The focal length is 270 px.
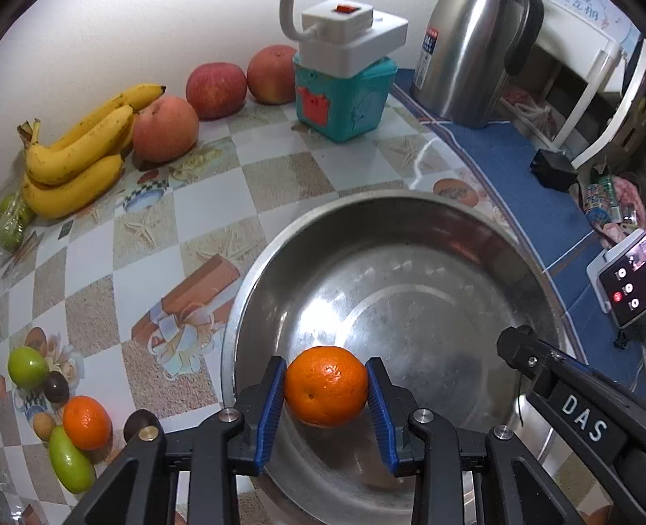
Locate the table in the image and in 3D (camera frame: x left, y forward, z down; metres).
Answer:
[273,174], at (0.042, 0.228, -0.077)

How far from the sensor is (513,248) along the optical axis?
0.564 feet

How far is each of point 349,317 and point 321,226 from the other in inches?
2.43

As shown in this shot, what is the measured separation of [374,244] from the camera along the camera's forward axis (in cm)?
19.4

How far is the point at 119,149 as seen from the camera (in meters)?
0.222

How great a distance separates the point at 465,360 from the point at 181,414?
198mm

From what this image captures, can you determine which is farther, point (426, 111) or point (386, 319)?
point (426, 111)

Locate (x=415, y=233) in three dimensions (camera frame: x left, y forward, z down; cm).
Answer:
(-6.9, 19.6, -2.3)

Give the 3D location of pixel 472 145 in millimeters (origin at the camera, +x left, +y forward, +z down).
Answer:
(-183, 281, -151)

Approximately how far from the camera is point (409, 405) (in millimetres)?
79

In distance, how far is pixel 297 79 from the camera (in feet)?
0.727

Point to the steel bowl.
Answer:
[406,228]

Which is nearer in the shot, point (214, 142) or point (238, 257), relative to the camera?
point (238, 257)

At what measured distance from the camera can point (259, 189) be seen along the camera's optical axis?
21.9cm

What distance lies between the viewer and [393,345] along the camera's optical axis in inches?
6.62

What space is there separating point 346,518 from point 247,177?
0.259 meters

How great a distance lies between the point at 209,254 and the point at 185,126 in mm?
140

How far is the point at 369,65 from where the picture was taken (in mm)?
187

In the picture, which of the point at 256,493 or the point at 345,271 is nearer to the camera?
the point at 256,493
